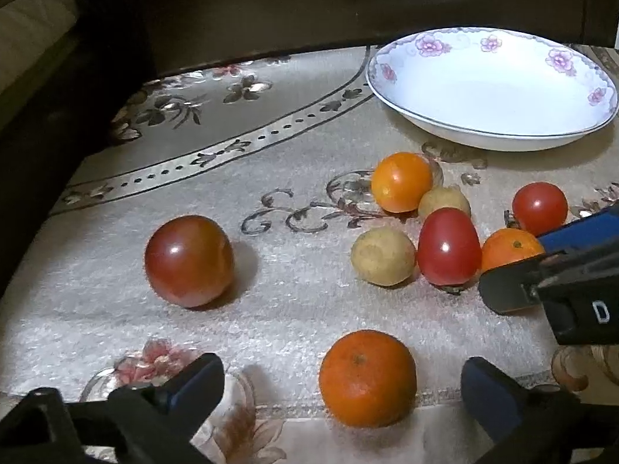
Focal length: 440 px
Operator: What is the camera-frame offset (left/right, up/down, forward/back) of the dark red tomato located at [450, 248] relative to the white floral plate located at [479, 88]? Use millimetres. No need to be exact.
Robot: Left by 61 mm / down by 127 mm / back by 127 mm
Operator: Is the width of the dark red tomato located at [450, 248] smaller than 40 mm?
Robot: Yes
